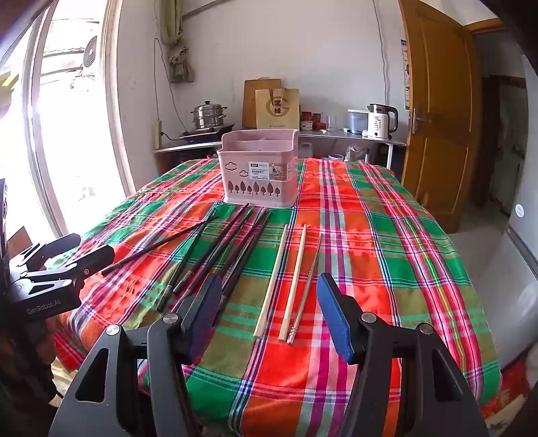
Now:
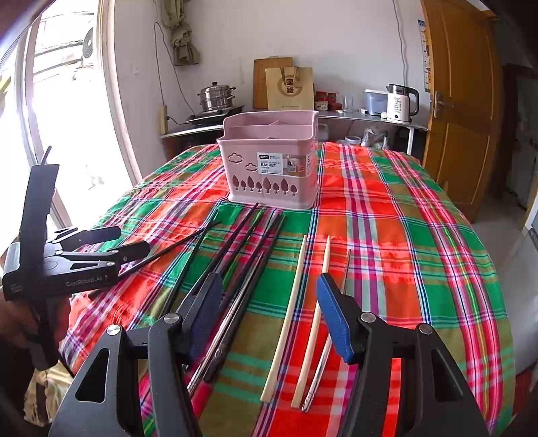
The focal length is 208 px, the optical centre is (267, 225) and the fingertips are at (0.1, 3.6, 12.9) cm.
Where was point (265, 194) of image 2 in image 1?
[254, 195]
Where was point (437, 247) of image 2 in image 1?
[398, 232]
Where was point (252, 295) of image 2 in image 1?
[245, 264]
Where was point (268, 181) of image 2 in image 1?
[257, 184]
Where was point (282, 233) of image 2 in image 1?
[268, 223]
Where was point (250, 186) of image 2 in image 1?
[242, 189]
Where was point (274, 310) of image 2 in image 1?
[262, 273]
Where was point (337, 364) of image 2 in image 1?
[313, 308]
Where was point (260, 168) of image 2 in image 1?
[251, 174]
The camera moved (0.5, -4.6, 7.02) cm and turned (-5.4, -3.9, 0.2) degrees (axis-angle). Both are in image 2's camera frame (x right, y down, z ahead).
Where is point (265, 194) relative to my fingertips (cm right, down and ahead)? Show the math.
Match in image 1: (254, 195)
Lens distortion: small
Corrected for the turn = (254, 195) rotated by (5.4, 3.9, -0.2) degrees = (268, 175)
Parallax in y = 175 − 194 = -19 px
Pixels from centre = 175 − 225 = -50 px
Depth = (focal length × move down − pixels from centre × move ahead) ÷ parallax = (208 × (-4.6) − (-50) × 7.02) ÷ (-19) = (-956.8 − (-351)) ÷ (-19) = -605.8 ÷ (-19) = 31.9 cm
Right of the camera ≈ -0.4 cm
Down from the camera ≈ -4.9 cm
Offset = (right, down, depth) − fingertips = (-0.4, -4.9, 31.9) − (0.1, 3.6, 12.9) = (-0.5, -8.5, 19.0) cm
Would closing now pinch that exact spot? no
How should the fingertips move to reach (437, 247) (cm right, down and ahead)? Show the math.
Match in image 1: (398, 232)
Lens distortion: too large to triangulate
Depth by eye ≈ 21.3 cm
Right of the camera ≈ 23.6 cm
Down from the camera ≈ 3.0 cm
Offset = (right, down, depth) − fingertips = (23.6, 3.0, 21.3) − (0.1, 3.6, 12.9) = (23.5, -0.6, 8.4) cm
Would closing now pinch that exact spot? no
